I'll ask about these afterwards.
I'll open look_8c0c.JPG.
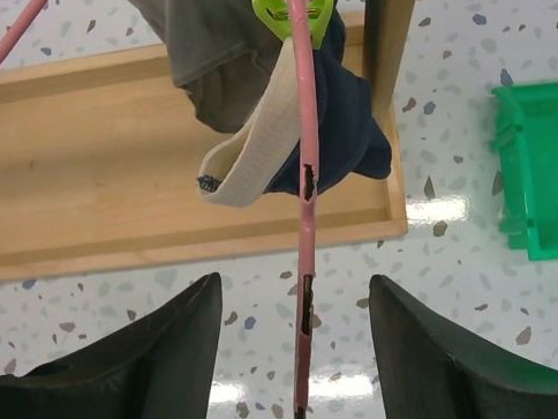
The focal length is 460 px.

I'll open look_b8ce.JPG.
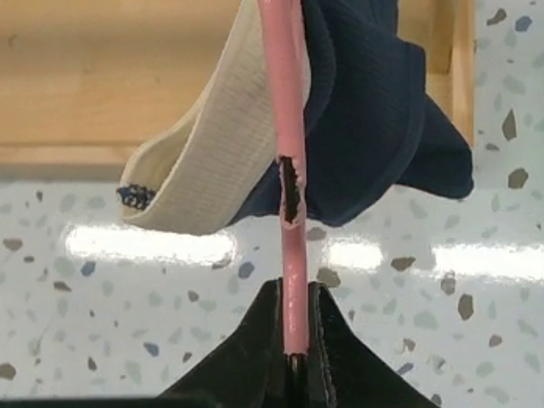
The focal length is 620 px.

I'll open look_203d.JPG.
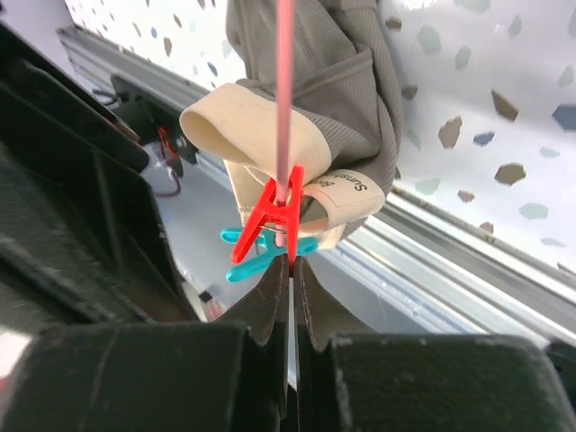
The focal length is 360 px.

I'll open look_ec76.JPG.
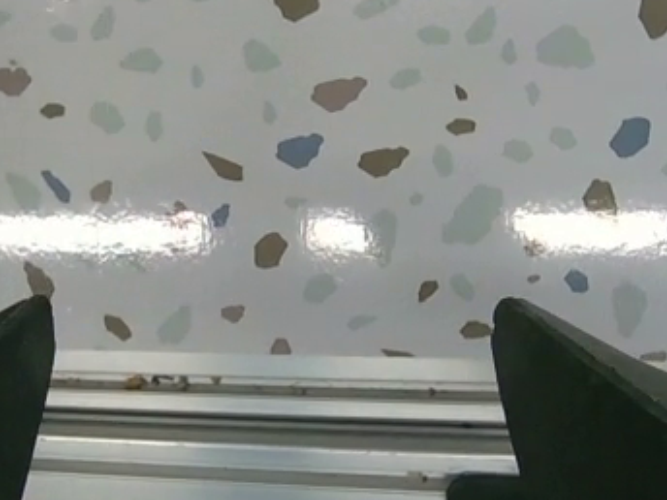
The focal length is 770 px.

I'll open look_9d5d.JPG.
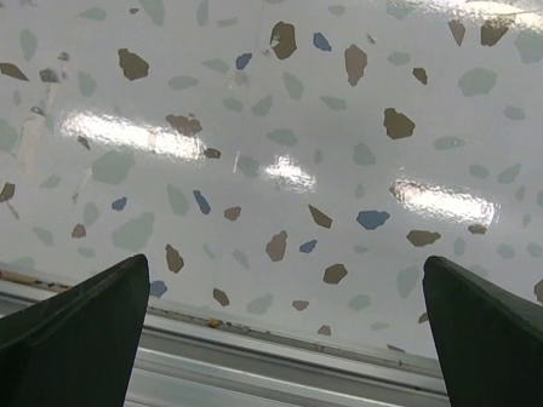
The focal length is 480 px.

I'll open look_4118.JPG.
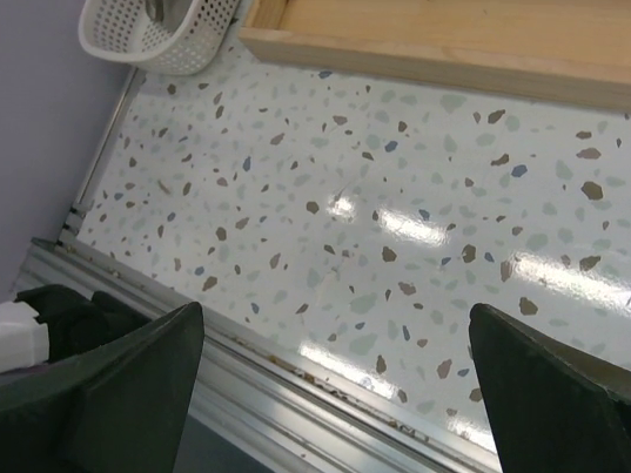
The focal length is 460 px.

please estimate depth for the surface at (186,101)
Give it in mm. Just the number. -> 712
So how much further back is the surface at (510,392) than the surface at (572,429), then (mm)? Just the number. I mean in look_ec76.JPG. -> 28
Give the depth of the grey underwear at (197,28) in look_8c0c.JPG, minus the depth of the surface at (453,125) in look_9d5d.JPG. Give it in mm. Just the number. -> 49
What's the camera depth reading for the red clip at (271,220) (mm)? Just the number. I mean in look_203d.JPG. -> 145
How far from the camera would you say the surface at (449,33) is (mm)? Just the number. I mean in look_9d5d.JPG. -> 247
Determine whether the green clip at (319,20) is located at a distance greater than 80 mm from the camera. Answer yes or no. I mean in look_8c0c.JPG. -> Yes.
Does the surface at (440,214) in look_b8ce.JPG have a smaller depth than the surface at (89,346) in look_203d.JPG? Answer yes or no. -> No.
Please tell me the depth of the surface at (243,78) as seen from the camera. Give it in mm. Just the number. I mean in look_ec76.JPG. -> 291
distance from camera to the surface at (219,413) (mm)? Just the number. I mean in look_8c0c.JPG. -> 511
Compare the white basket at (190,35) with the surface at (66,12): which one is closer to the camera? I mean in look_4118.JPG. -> white basket at (190,35)
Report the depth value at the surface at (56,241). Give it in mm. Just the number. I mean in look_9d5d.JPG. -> 313
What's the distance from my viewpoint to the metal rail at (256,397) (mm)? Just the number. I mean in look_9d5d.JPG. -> 329
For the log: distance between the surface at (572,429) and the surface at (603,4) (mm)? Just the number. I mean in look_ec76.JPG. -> 205
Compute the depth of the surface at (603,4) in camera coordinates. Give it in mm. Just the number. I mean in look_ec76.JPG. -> 273
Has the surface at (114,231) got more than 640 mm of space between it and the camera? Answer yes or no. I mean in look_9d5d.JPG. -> No.
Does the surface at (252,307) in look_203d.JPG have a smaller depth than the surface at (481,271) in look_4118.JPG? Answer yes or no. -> Yes.
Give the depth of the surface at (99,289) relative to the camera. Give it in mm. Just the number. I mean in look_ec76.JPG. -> 318
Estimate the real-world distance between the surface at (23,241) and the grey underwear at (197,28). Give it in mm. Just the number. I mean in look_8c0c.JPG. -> 394
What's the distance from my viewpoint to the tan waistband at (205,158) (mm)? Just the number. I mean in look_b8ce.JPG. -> 162
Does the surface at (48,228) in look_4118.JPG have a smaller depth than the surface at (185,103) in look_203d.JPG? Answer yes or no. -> No.
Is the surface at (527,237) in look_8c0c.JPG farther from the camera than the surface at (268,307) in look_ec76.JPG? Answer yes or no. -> Yes.
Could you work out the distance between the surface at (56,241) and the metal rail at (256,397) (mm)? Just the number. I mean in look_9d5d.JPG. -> 170
